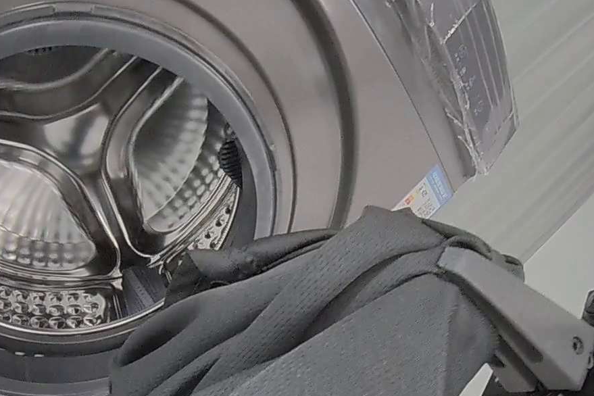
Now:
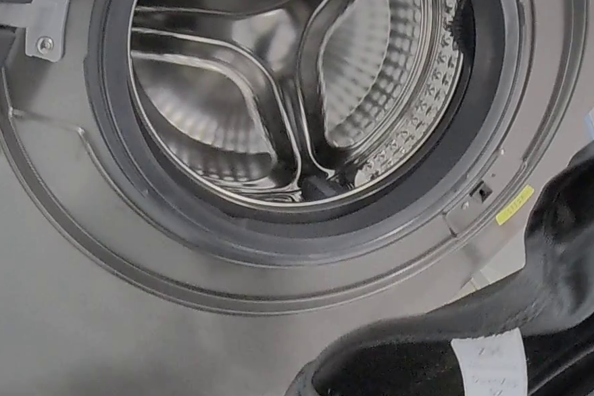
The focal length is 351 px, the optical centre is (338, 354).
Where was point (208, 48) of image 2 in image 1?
[17, 151]
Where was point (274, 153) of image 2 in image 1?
[92, 243]
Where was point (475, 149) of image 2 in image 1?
hidden
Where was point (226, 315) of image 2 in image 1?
out of view
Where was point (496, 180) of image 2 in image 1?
hidden
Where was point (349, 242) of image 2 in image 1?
hidden
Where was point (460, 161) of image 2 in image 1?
hidden
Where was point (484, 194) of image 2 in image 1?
hidden
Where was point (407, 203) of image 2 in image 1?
hidden
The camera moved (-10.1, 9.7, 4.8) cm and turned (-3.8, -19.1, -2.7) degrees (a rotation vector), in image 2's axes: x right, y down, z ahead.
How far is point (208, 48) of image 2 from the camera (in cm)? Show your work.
Match in image 1: (17, 151)
Lens distortion: too large to triangulate
Depth by eye ≈ 34.3 cm
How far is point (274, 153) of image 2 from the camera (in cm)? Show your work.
Match in image 1: (92, 243)
Lens distortion: too large to triangulate
Depth by eye ≈ 50.1 cm
